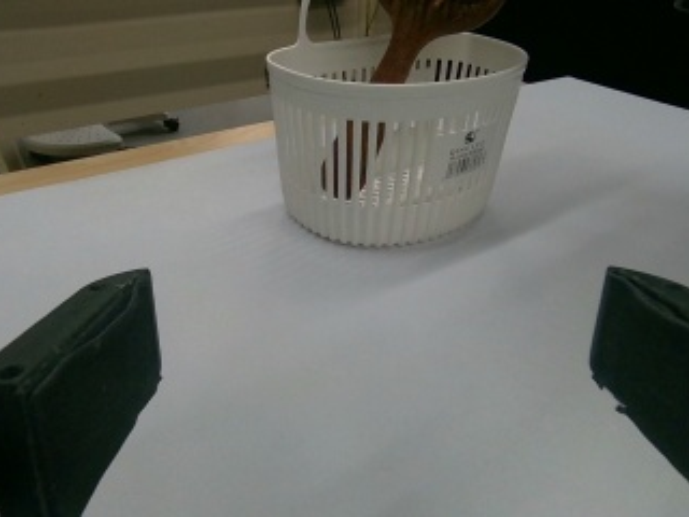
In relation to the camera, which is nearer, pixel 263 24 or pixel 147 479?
pixel 147 479

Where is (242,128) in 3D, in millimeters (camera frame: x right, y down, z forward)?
(-112, -142, 504)

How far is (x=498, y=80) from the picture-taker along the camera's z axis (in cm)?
24.9

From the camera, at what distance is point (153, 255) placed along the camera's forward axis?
0.921 feet

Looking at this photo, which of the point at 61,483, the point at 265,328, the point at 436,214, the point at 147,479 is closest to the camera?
the point at 61,483

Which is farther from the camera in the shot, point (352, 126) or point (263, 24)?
point (263, 24)

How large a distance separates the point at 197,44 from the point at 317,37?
15.22 inches

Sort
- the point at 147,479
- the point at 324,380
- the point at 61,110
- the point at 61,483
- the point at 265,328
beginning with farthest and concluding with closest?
the point at 61,110
the point at 265,328
the point at 324,380
the point at 147,479
the point at 61,483

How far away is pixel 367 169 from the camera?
25.8 centimetres

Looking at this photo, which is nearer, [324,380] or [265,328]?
[324,380]

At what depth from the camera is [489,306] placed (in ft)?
0.819

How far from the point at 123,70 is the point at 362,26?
75.9cm

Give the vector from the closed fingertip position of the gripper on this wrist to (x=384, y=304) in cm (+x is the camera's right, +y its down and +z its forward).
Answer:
(1.6, 1.7, 13.6)

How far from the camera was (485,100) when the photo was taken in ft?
0.824

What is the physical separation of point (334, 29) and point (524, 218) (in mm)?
1371

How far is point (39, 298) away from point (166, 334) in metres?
0.082

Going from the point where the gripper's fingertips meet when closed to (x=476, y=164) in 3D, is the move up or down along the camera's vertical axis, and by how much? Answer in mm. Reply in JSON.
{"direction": "up", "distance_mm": 62}

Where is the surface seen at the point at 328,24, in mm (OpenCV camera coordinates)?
(-53, -741, 1477)

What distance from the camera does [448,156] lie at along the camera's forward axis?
0.259 meters

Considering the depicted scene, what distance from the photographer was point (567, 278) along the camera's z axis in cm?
27.1

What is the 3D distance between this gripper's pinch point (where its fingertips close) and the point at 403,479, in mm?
95

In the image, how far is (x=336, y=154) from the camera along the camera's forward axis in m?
0.258

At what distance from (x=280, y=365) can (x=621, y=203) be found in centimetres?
28.0

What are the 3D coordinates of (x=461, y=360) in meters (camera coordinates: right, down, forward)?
(0.054, 0.047, 0.218)

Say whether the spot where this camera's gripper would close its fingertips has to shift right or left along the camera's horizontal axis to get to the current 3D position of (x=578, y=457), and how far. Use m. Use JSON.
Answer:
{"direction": "right", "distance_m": 0.084}

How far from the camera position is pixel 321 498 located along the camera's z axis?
164 mm

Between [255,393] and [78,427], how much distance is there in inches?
5.61
